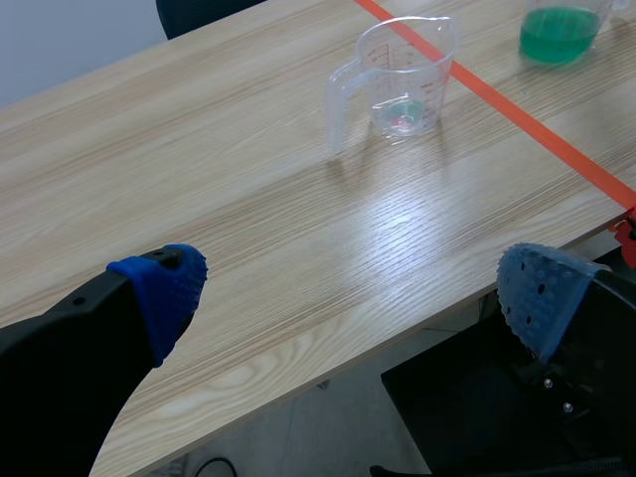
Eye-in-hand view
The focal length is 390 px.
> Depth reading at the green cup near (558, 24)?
About 40.4 cm
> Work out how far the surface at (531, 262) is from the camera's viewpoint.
About 9.8 cm
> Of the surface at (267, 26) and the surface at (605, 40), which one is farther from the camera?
The surface at (267, 26)
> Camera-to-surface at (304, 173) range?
About 40.3 cm
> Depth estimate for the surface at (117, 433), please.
About 28.6 cm
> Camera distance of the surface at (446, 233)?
About 33.6 cm
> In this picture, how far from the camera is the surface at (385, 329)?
About 29.7 cm
